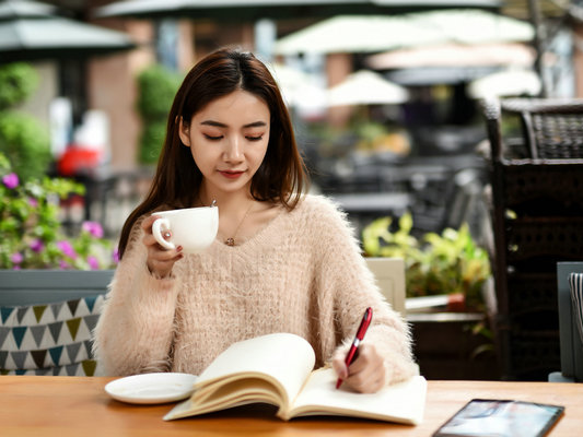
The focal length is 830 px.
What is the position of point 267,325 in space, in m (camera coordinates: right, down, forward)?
(-0.06, 0.27, 2.12)

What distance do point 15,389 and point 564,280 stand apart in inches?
56.2

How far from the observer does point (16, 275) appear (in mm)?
2879

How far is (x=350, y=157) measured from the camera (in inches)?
597

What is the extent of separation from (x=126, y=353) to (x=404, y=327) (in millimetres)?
675

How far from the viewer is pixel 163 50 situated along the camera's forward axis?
1777cm

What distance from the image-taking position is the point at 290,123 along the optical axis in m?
2.24

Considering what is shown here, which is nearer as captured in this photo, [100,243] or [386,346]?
[386,346]

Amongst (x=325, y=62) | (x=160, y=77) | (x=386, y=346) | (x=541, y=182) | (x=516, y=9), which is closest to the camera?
(x=386, y=346)

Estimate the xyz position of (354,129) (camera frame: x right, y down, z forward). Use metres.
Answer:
(1.93, -2.71, 25.28)

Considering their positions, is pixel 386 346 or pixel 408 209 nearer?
pixel 386 346

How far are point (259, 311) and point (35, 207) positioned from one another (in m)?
2.27

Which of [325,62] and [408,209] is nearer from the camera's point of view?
[408,209]

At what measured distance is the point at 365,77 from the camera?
12361mm

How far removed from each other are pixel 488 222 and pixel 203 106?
8.16 ft

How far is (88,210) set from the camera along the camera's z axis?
10065 millimetres

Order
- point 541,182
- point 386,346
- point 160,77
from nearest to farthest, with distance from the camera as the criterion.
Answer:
point 386,346 < point 541,182 < point 160,77

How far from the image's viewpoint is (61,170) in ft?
43.1

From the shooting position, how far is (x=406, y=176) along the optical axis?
37.3 feet

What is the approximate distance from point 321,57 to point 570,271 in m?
27.6

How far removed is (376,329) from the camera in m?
1.92

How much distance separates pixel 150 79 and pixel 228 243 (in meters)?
14.2

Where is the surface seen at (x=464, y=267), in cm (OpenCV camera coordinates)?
(87, 25, 420)
